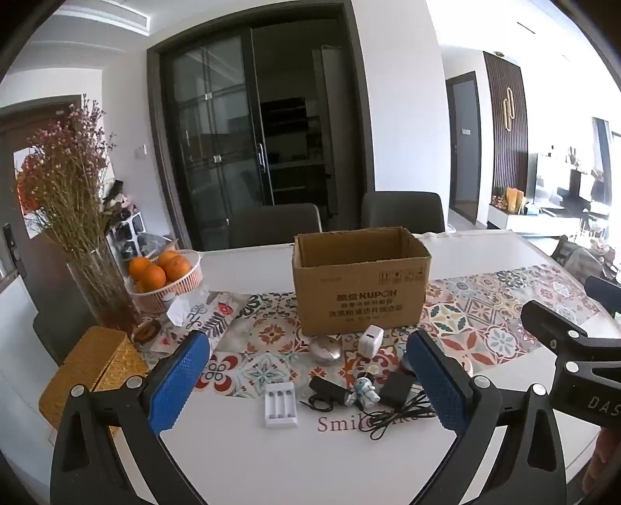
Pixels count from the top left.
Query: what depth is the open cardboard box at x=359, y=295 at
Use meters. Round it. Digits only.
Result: 0.4
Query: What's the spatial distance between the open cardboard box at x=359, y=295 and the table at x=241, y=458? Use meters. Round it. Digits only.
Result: 0.3
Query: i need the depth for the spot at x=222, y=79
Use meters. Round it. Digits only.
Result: 1.3
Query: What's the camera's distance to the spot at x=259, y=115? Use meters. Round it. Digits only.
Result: 1.4
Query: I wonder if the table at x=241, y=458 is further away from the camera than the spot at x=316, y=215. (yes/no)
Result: No.
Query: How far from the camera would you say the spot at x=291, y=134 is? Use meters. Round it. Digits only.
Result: 2.4
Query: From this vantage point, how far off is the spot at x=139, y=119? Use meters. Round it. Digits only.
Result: 1.3
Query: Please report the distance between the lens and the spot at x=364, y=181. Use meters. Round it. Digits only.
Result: 1.5
